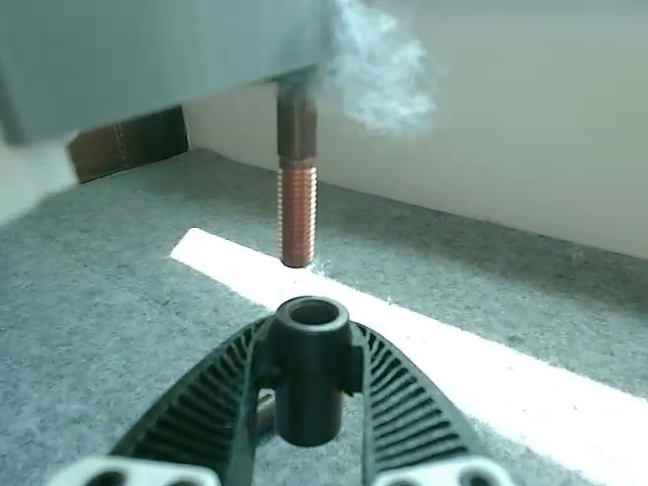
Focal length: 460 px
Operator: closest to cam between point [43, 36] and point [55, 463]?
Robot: I'd say point [43, 36].
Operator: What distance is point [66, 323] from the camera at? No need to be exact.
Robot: It's roughly 362 millimetres from the lens.
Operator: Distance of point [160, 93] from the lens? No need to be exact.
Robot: Point [160, 93] sits about 66 millimetres away.
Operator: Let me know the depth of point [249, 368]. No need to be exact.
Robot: Roughly 103 millimetres.
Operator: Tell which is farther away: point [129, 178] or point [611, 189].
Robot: point [129, 178]
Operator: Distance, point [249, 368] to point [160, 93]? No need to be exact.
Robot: Just about 62 millimetres.
